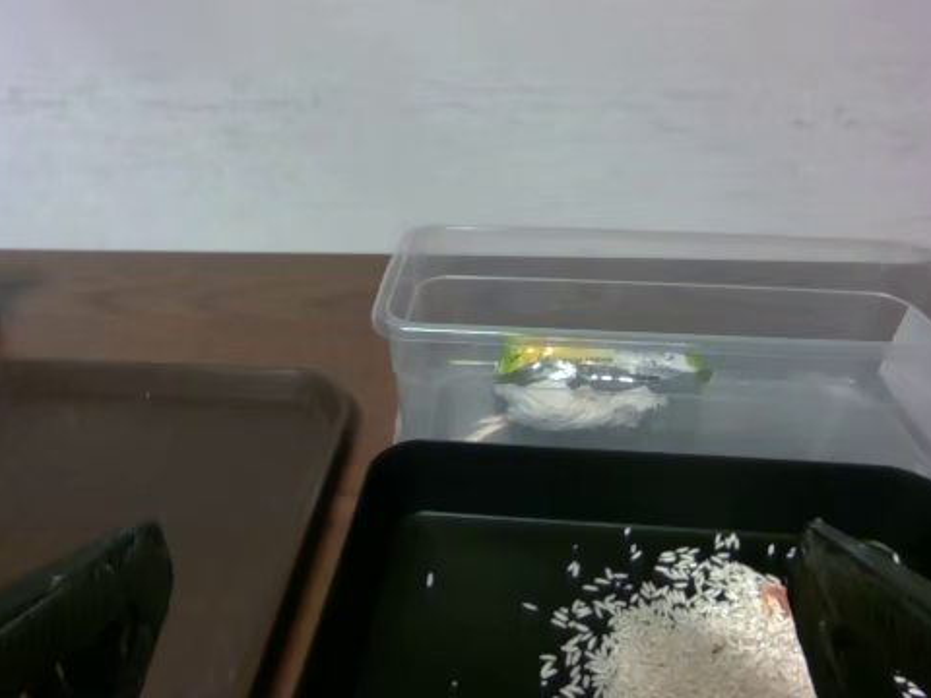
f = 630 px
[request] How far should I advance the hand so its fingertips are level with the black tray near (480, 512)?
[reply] About 7.4 in.
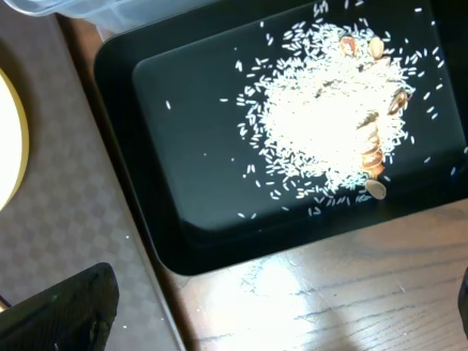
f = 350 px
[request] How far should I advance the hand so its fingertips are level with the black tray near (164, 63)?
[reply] About 8.9 in.
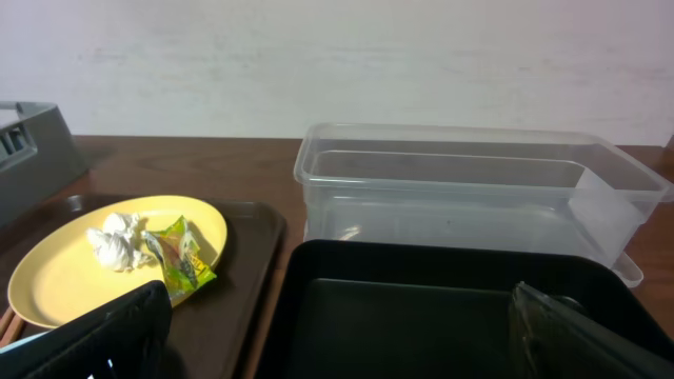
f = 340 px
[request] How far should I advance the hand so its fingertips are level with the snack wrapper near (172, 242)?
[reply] About 8.5 in.
